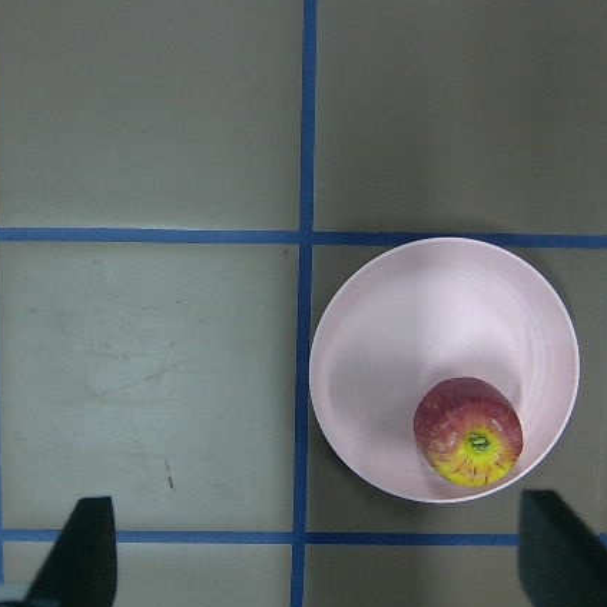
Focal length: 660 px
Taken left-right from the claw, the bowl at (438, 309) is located 4.9 in to the right.
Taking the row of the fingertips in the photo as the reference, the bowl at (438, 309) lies above it.
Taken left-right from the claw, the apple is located 5.0 in to the right.
